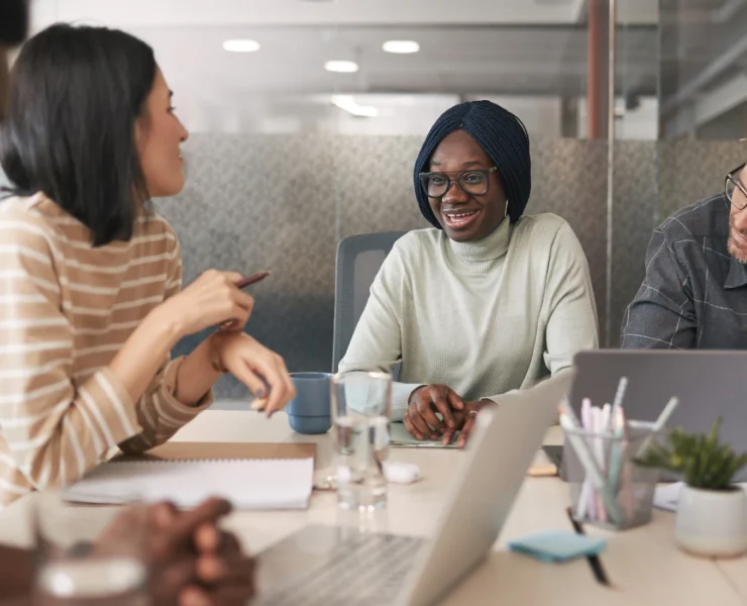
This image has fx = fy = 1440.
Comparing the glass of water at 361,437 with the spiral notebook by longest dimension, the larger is the spiral notebook.
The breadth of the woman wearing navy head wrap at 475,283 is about 0.3 m.
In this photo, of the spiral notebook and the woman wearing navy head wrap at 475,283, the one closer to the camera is the spiral notebook.
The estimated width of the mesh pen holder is 0.1 m.
